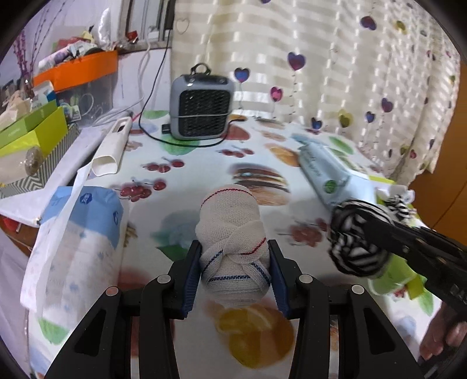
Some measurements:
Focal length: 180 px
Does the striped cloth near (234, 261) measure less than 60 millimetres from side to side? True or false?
true

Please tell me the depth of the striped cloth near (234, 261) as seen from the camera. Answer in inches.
3.7

